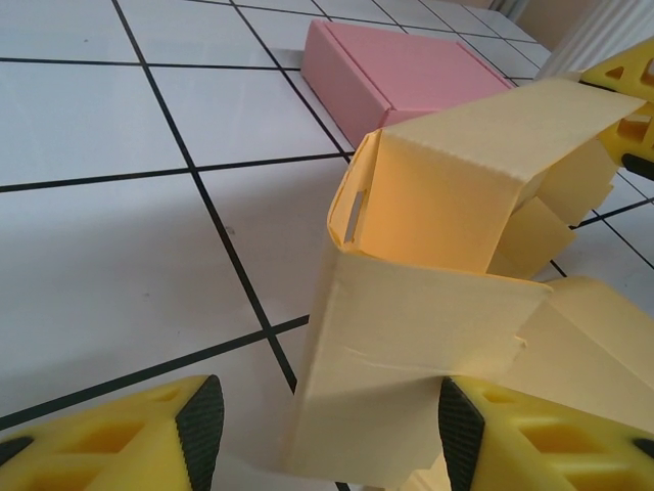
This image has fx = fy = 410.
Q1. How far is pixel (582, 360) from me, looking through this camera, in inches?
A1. Measured from the camera, pixel (582, 360) is 8.3 inches away.

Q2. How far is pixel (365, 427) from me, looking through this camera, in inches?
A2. Measured from the camera, pixel (365, 427) is 4.0 inches away.

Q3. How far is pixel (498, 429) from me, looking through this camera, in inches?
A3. Measured from the camera, pixel (498, 429) is 2.6 inches away.

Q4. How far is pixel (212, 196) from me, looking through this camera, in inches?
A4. Measured from the camera, pixel (212, 196) is 8.1 inches away.

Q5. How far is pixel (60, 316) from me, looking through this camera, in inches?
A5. Measured from the camera, pixel (60, 316) is 5.8 inches away.

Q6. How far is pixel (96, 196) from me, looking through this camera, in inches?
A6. Measured from the camera, pixel (96, 196) is 7.2 inches away.

